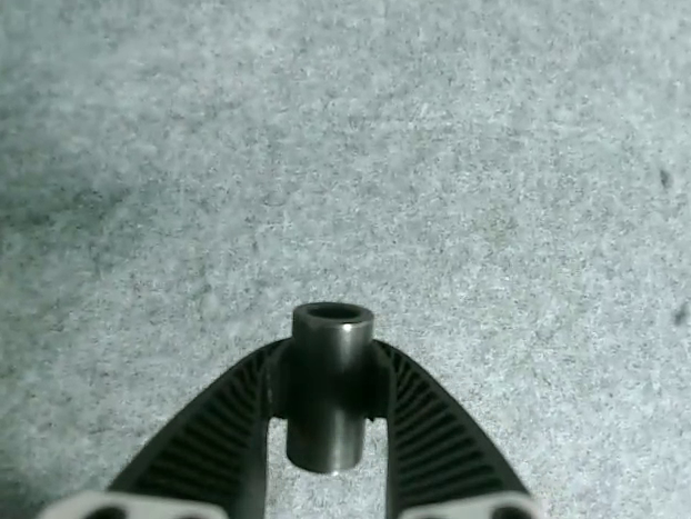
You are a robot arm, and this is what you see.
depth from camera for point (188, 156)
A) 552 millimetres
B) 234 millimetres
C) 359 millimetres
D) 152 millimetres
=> B) 234 millimetres
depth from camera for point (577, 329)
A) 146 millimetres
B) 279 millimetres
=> B) 279 millimetres
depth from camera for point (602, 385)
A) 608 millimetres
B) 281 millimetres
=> B) 281 millimetres
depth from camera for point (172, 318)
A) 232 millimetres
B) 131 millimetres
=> A) 232 millimetres
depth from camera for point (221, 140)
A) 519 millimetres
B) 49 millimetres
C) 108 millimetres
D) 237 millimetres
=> D) 237 millimetres
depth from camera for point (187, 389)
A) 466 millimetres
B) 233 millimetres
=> B) 233 millimetres
